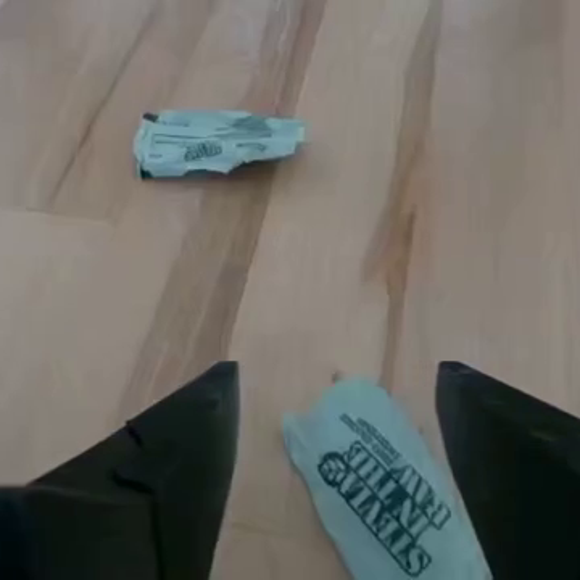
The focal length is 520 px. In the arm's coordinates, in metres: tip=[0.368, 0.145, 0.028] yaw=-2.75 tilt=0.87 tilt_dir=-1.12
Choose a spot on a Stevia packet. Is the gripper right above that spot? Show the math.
Stevia packet: at (385, 474)
Going straight down, the gripper lands at: (334, 415)
Offset right in the image ≈ 0.012 m
Offset up in the image ≈ -0.014 m
Image right, in the arm's axes = (cos(yaw), sin(yaw)) = (cos(-2.75), sin(-2.75)) = (-0.924, -0.382)
Image up, in the arm's axes = (-sin(yaw), cos(yaw)) = (0.382, -0.924)
Move = offset right × image right + offset up × image up = 0.012 × (-0.924, -0.382) + (-0.014) × (0.382, -0.924) = (-0.016, 0.008) m
New position = tip + move = (0.368, 0.145) + (-0.016, 0.008) = (0.352, 0.153) m
Distance to move = √((-0.016)² + 0.008²) = 0.018 m
Lined up (within 0.02 m)? 0.018 < 0.02, so yes
